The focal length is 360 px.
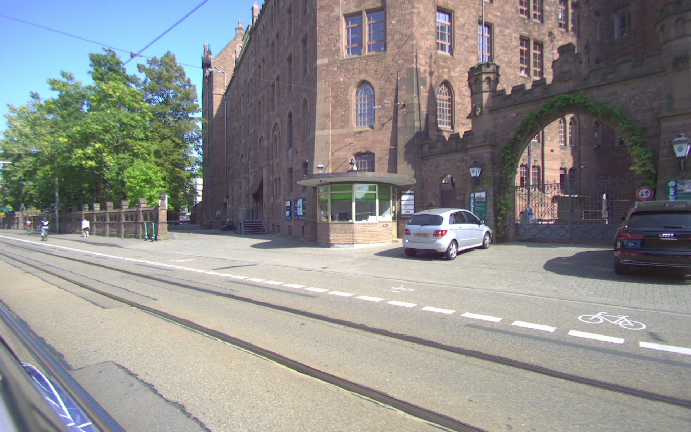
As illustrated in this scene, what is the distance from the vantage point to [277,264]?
12553 millimetres

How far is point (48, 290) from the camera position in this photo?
7.84 metres

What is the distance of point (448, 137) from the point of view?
1942 cm

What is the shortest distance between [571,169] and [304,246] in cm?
1940

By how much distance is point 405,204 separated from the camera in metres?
17.9

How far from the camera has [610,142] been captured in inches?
1005

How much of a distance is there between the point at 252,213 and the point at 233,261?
69.9ft

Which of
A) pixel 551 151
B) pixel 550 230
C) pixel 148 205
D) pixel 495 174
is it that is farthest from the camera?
pixel 148 205

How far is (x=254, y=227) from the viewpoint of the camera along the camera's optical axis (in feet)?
114

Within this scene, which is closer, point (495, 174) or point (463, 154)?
point (495, 174)

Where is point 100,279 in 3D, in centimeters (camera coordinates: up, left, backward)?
(-163, 625, -939)

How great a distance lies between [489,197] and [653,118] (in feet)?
18.7

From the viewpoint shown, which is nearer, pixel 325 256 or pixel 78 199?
pixel 325 256

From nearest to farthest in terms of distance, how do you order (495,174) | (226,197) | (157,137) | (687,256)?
(687,256)
(495,174)
(157,137)
(226,197)

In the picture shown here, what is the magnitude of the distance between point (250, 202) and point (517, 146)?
26642 millimetres

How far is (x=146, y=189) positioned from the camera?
1147 inches

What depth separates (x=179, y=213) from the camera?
44.4 metres

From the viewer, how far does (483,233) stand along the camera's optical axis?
13.4 m

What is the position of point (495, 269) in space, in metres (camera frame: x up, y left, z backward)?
(-1.45, -4.21, -9.76)

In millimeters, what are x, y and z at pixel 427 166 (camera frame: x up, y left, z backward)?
(2324, -4353, -17874)

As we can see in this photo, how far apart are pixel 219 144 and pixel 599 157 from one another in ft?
151

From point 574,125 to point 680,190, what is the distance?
16214mm

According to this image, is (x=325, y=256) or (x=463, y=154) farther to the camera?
(x=463, y=154)
